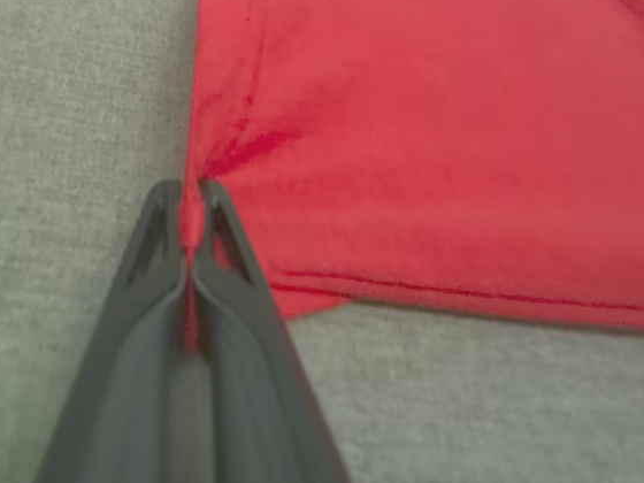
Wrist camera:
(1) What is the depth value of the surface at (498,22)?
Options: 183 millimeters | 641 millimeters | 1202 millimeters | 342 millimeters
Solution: 183 millimeters
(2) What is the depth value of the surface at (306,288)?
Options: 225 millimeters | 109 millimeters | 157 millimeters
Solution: 109 millimeters
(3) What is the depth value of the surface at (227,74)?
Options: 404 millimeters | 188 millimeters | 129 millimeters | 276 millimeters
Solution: 129 millimeters
